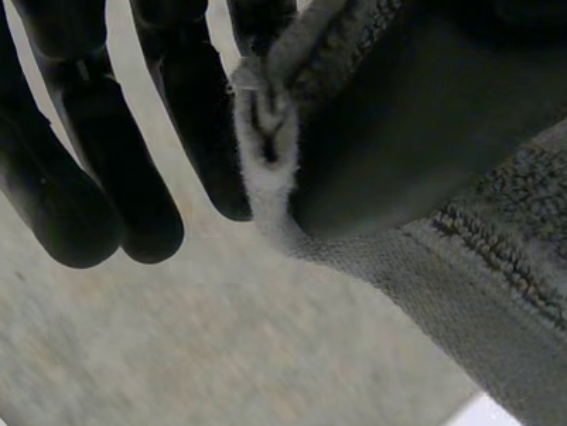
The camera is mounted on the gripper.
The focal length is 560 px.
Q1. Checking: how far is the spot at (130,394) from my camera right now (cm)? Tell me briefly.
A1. Depth: 62.5 cm.

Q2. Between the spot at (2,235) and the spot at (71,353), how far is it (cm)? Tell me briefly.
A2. About 15.9 cm.

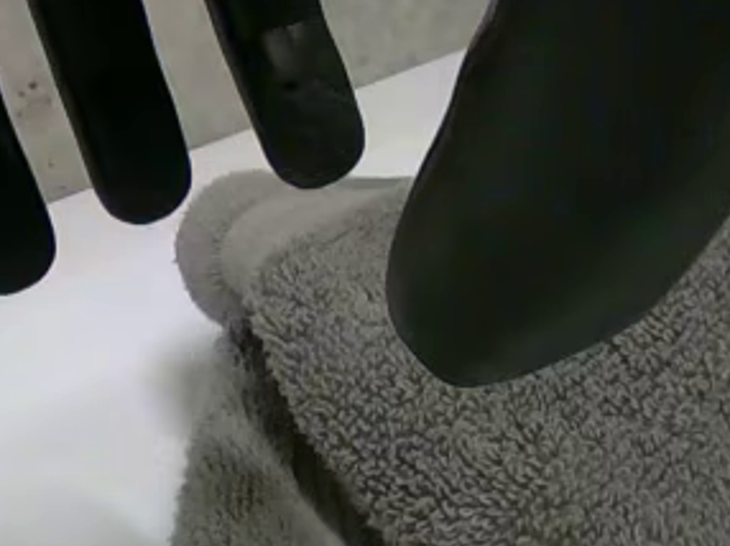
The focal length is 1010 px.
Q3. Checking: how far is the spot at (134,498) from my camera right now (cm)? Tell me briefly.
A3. Depth: 28.4 cm.

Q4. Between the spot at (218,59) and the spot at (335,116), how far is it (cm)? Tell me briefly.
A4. About 61.0 cm.

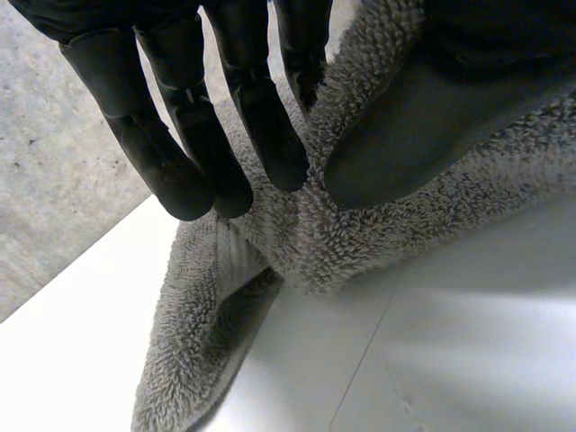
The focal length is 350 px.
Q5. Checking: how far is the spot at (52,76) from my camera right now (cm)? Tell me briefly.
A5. Depth: 53.0 cm.

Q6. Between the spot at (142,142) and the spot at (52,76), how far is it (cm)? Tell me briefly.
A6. About 55.4 cm.

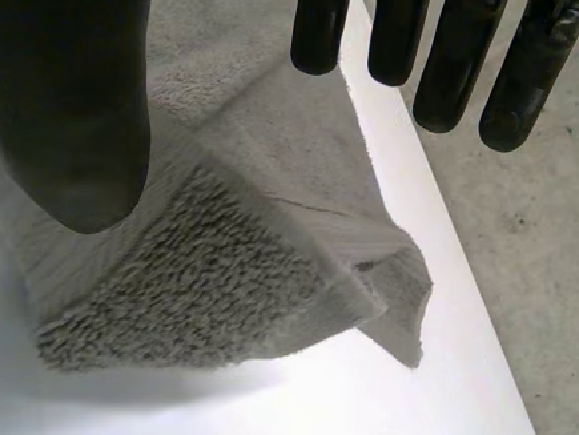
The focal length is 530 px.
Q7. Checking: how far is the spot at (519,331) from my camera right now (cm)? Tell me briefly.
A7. Depth: 59.6 cm.

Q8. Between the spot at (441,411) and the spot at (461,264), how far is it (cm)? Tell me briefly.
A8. About 24.1 cm.

